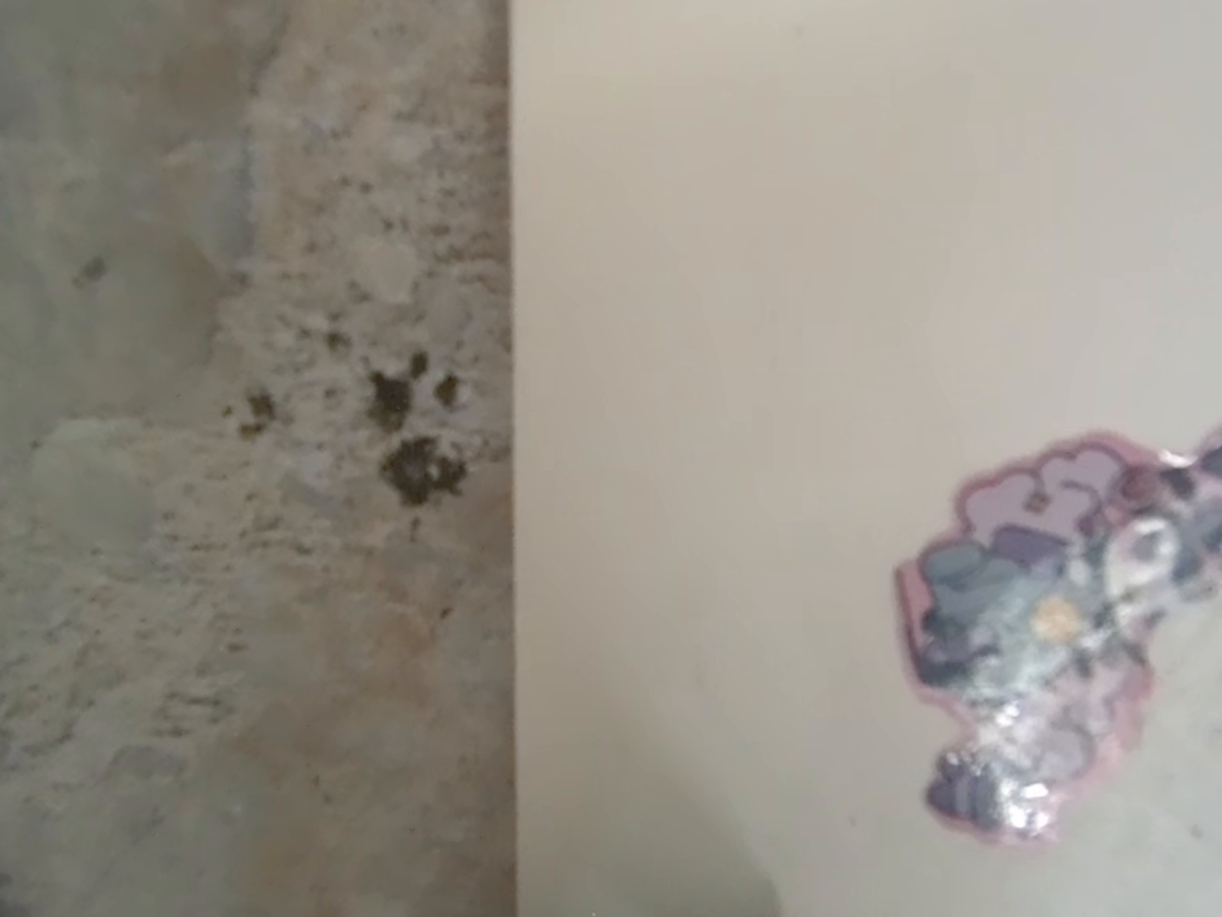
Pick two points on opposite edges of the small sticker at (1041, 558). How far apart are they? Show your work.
Real size ≈ 1.9 cm
Edges: (956, 504), (1151, 629)
Size in pixels = sqrt((1151 - 956)^2 + (629 - 504)^2) = 232 px
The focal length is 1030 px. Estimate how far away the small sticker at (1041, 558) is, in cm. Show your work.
Depth = focal length * real size / size in pixels = 1030 * 1.9 / 232 = 8.4 cm
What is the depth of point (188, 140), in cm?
7.8
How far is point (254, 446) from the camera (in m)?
0.08
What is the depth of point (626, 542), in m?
0.08
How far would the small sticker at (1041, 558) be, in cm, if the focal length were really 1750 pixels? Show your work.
Depth = focal length * real size / size in pixels = 1750 * 1.9 / 232 = 14.3 cm
